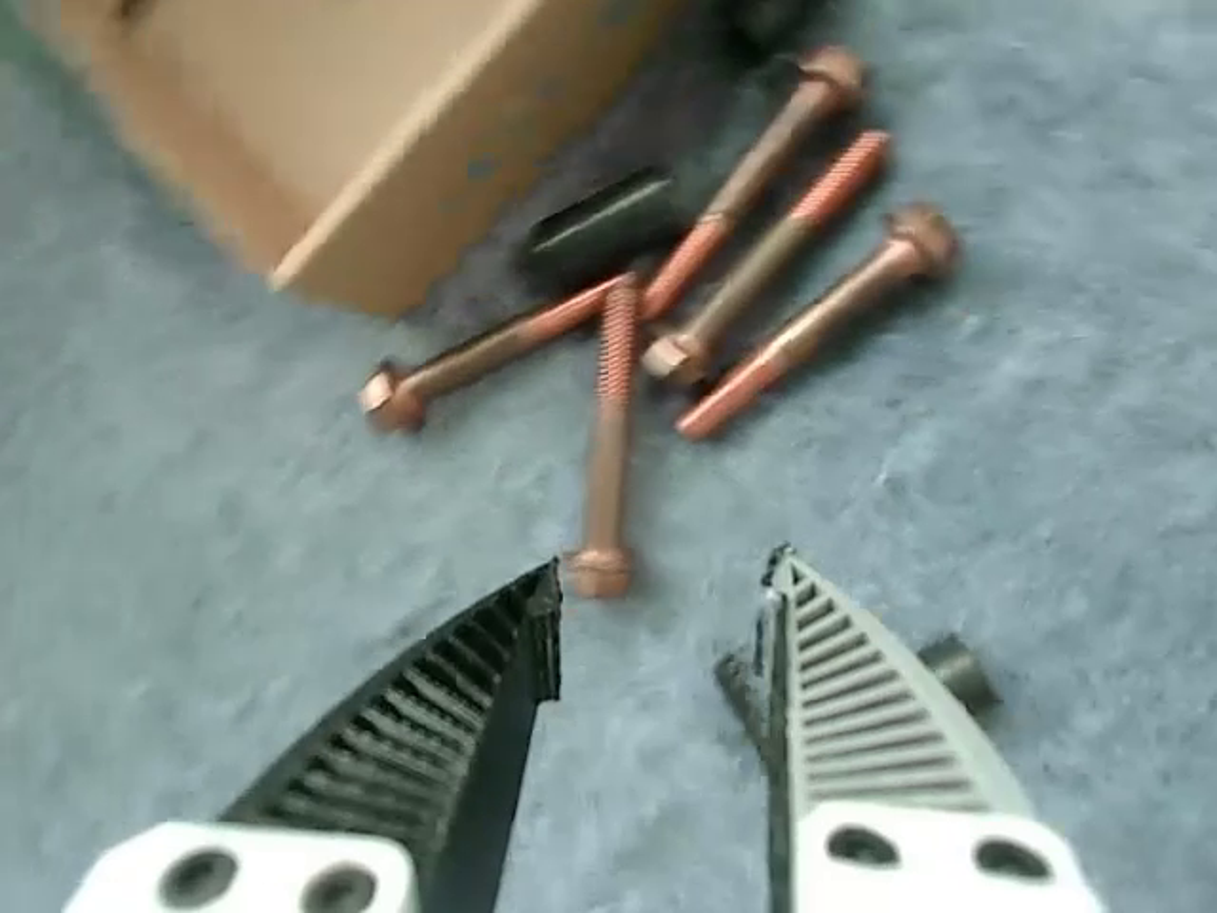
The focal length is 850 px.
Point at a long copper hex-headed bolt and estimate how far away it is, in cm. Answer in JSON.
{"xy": [677, 356], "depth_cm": 20.0}
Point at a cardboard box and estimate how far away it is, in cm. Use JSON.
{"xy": [348, 141], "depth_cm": 23.9}
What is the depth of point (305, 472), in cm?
24.4
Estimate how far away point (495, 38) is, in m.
0.177
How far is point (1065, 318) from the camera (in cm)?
19.4
